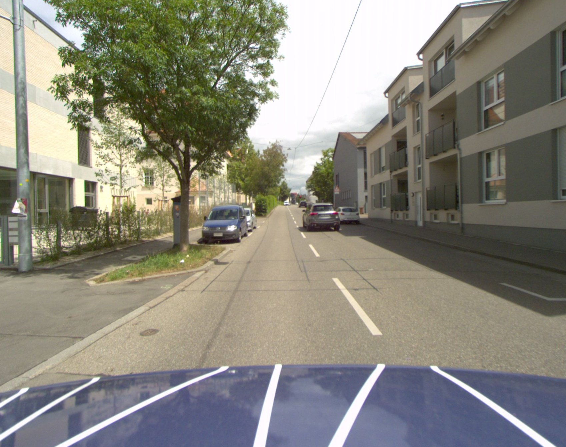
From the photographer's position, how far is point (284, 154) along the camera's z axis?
142 ft

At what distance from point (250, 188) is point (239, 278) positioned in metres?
37.8

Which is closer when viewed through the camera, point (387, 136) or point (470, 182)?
point (470, 182)

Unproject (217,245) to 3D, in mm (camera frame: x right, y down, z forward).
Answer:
(-3073, 1021, 14157)

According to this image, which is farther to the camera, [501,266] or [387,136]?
[387,136]

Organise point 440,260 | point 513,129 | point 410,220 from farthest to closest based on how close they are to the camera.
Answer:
point 410,220 > point 513,129 > point 440,260

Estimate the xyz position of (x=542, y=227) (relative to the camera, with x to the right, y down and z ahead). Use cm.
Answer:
(809, 11, 962)

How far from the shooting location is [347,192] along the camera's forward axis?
4914 cm

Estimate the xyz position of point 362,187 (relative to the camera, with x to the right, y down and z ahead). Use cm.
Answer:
(1063, -490, 4073)

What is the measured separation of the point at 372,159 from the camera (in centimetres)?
2781

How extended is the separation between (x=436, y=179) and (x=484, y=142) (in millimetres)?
4661

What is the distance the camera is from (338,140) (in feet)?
178

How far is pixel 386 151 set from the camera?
2355 cm

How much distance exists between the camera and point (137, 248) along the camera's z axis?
1197cm

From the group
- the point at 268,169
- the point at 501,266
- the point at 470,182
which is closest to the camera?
the point at 501,266

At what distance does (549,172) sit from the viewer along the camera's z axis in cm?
918

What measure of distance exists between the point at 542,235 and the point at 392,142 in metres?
14.1

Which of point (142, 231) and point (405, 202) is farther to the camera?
point (405, 202)

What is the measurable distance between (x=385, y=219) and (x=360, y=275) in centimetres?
1827

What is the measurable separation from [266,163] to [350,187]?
46.0 feet

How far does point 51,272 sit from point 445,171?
699 inches

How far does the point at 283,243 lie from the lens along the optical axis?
14238 mm

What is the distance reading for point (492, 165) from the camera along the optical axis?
1239cm
